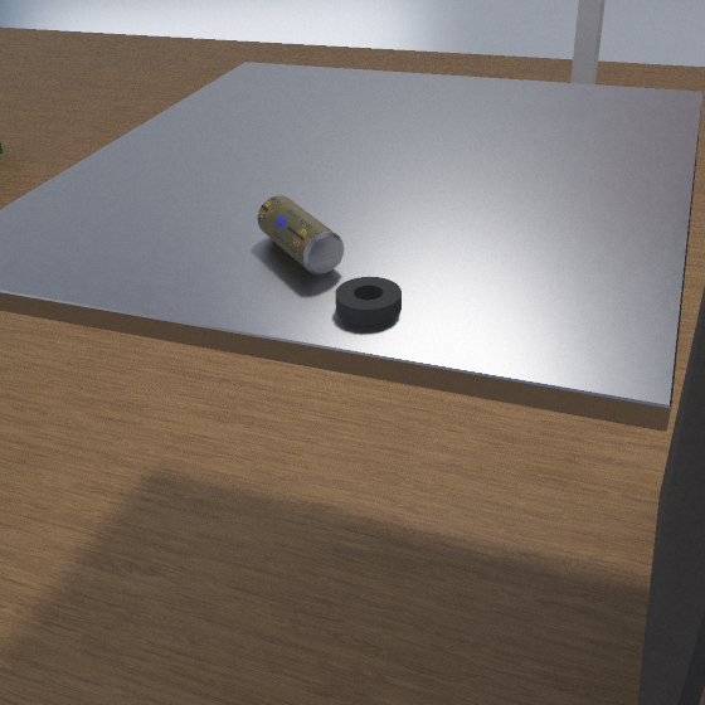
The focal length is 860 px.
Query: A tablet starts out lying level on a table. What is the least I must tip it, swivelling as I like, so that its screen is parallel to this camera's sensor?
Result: 57 deg
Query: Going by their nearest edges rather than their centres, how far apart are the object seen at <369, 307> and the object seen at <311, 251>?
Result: 5.4 cm
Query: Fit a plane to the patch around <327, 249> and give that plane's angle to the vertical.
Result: 0 deg
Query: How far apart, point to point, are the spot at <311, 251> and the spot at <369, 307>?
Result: 12.0 cm
